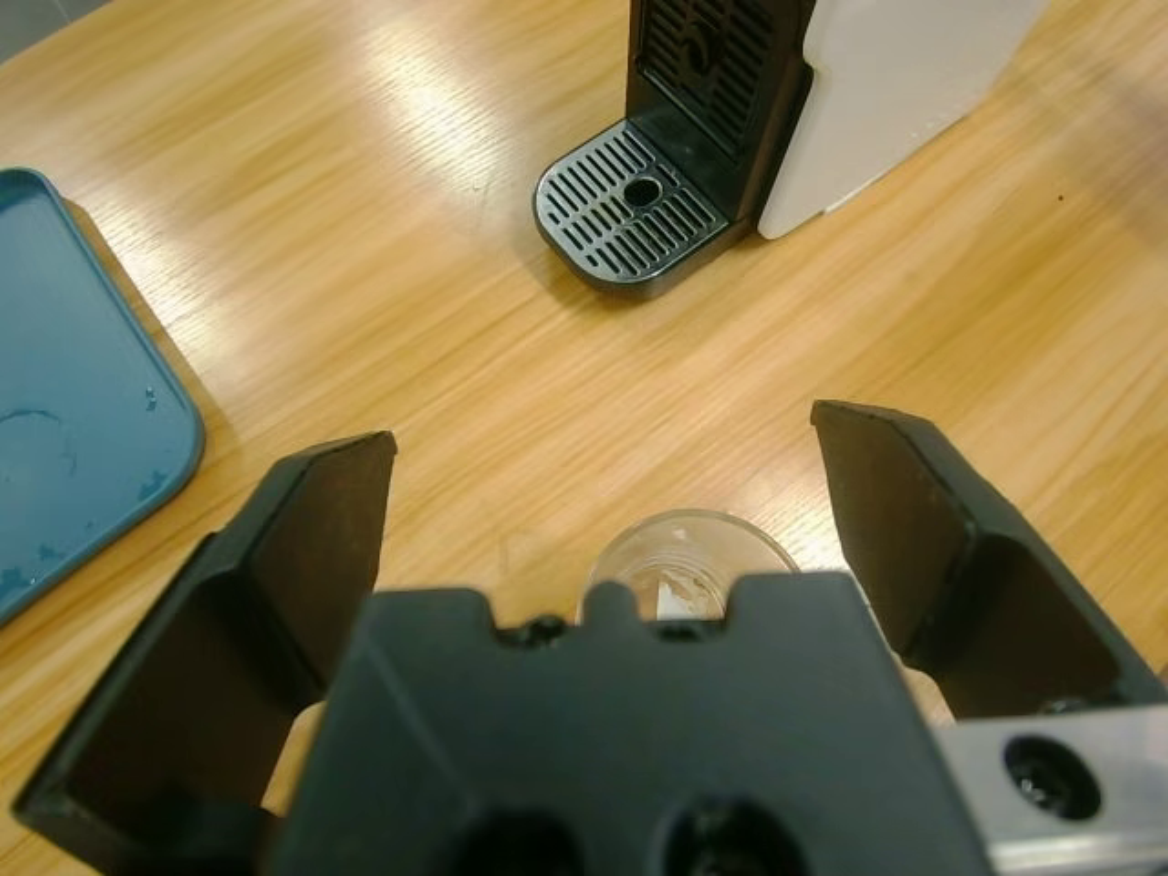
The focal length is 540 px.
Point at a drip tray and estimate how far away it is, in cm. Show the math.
Pixel: (623, 214)
Edges: (564, 158), (677, 271)
Size in the image = √((677 − 564)² + (271 − 158)²) = 160 px
True size ≈ 8.4 cm
Distance from the camera = focal length × true size ÷ size in the image = 540 × 8.4 ÷ 160 = 28.4 cm
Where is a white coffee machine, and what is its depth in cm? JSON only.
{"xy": [769, 108], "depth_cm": 20.8}
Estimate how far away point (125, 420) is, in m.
0.26
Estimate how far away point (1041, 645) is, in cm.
6.7
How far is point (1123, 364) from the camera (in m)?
0.28
